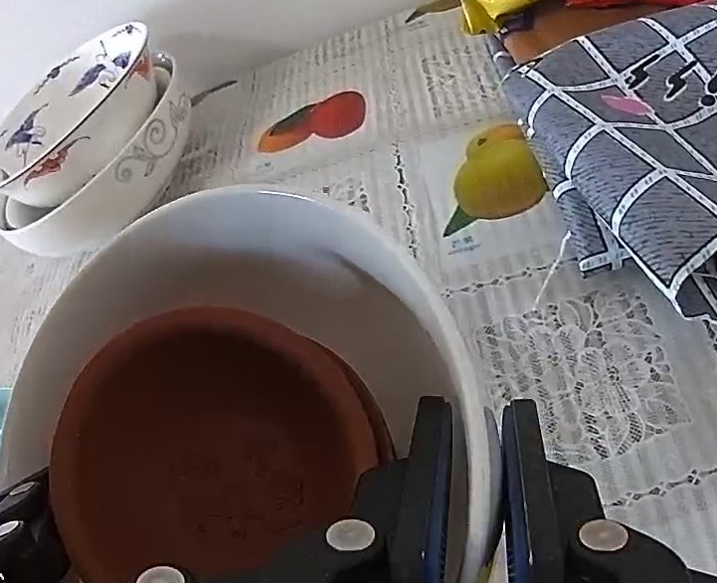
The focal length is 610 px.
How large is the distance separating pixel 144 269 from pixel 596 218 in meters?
0.198

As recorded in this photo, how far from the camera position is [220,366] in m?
0.127

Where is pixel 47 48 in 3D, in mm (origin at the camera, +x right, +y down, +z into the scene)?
(-307, -220, 498)

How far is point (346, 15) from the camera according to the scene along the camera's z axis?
0.500 meters

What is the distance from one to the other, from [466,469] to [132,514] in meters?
0.074

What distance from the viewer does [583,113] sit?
0.257 metres

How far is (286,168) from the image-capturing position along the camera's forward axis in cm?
40.8

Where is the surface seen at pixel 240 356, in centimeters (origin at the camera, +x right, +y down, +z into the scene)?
(-2.5, 1.3, 12.6)

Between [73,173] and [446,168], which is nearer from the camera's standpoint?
[446,168]

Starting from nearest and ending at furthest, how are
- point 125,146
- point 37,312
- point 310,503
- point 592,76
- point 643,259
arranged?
point 310,503 < point 643,259 < point 592,76 < point 125,146 < point 37,312

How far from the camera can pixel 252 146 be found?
444mm

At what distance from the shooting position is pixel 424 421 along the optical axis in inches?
4.09

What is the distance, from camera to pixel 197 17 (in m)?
0.493

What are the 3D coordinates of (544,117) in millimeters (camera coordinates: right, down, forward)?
(87, -83, 275)

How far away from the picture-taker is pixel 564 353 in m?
0.258

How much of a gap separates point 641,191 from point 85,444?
0.205 m

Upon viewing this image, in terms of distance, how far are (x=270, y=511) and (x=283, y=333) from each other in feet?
0.122

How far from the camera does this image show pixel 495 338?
0.277m

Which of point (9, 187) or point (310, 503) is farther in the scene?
point (9, 187)

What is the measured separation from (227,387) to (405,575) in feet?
0.213

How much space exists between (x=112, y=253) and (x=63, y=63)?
44.2 cm

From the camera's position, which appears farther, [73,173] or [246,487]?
[73,173]

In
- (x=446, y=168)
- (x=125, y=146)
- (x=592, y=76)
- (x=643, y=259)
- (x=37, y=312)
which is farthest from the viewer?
(x=37, y=312)
